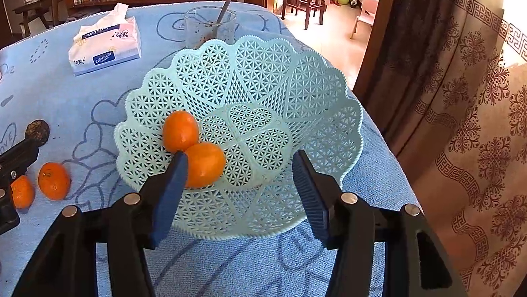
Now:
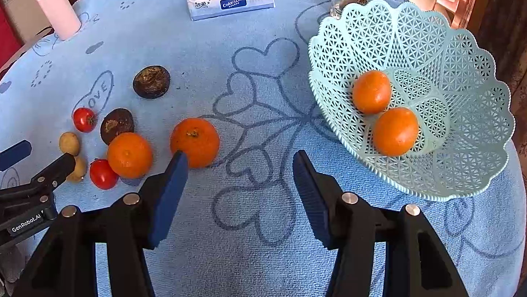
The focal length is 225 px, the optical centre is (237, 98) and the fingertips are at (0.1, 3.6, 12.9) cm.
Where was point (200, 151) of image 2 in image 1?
[53, 187]
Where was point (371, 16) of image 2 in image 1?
[206, 58]
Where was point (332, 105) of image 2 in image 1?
[145, 148]
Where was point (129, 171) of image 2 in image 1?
[20, 203]
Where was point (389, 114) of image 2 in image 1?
[191, 151]
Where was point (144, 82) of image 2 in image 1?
[30, 134]
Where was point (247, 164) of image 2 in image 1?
[88, 198]
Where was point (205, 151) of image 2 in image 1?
[57, 187]
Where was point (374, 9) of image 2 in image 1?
[208, 50]
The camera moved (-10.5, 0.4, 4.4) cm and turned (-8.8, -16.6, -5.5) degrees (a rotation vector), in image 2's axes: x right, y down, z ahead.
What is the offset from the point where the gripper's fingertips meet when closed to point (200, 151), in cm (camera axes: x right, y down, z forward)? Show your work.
Match in image 1: (53, 187)
Lens distortion: too large to triangulate
Depth by eye ≈ 15.6 cm
Right of the camera = (x − centre x) × depth / focal length = (200 − 237) × 15.6 / 225 = -2.6 cm
Down from the camera = (y − centre y) × depth / focal length = (151 − 98) × 15.6 / 225 = 3.7 cm
Offset = (right, down, depth) − fingertips = (-2.6, 3.7, 15.6) − (0.1, 3.6, 12.9) = (-2.7, 0.1, 2.7) cm
Would closing now pinch that exact spot? no
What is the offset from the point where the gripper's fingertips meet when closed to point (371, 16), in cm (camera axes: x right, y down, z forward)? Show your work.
Match in image 1: (206, 58)
Lens distortion: too large to triangulate
Depth by eye ≈ 20.6 cm
Right of the camera ≈ 14.9 cm
Down from the camera ≈ -9.1 cm
Offset = (right, down, depth) − fingertips = (14.9, -9.1, 20.6) − (0.1, 3.6, 12.9) = (14.8, -12.7, 7.7) cm
Would closing now pinch that exact spot? no
